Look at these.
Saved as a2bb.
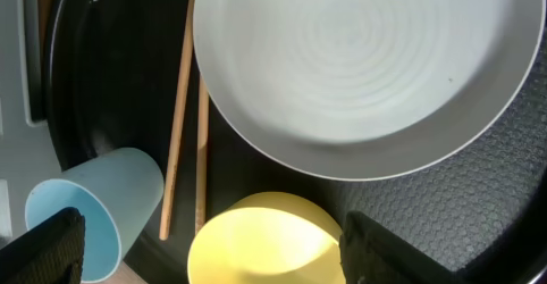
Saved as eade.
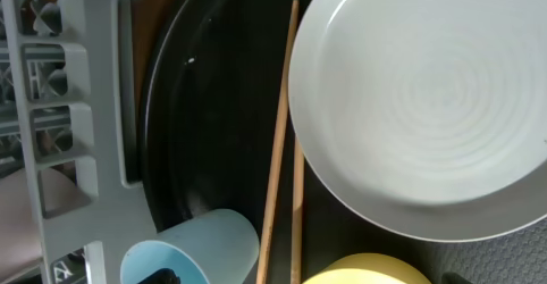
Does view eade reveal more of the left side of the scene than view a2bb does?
Yes.
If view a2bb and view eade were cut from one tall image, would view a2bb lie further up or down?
Down.
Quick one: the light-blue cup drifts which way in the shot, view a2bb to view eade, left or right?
Right.
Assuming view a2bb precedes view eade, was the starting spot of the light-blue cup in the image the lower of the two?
No.
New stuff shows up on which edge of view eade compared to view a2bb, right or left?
Left.
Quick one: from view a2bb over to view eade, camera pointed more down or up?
Up.
